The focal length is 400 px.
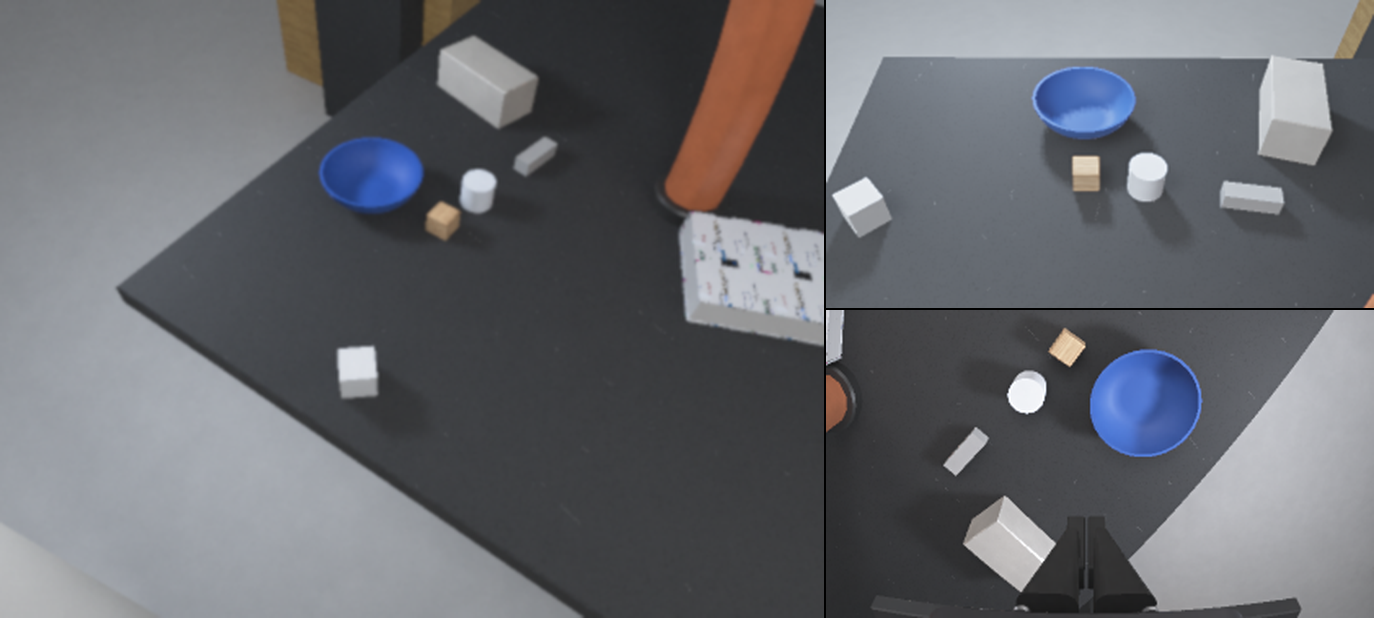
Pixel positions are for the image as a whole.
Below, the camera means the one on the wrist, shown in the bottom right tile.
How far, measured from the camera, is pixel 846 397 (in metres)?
0.401

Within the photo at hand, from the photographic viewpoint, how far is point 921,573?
0.553 meters

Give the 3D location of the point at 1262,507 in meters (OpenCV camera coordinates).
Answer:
(0.708, 0.202, 1.633)

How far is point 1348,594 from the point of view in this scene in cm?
200.0

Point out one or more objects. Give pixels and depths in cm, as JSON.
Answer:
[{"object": "block", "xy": [966, 451], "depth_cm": 44.3}, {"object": "cylinder", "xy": [1027, 392], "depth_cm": 40.0}, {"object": "bowl", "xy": [1146, 403], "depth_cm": 44.3}, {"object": "cube", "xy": [1066, 348], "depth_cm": 38.7}]

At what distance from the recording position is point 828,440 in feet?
1.466

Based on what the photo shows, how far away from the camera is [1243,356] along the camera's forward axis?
0.426 metres

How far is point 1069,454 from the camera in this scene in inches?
18.56

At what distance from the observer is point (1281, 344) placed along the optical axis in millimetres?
421

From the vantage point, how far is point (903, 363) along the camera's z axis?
40.8 centimetres
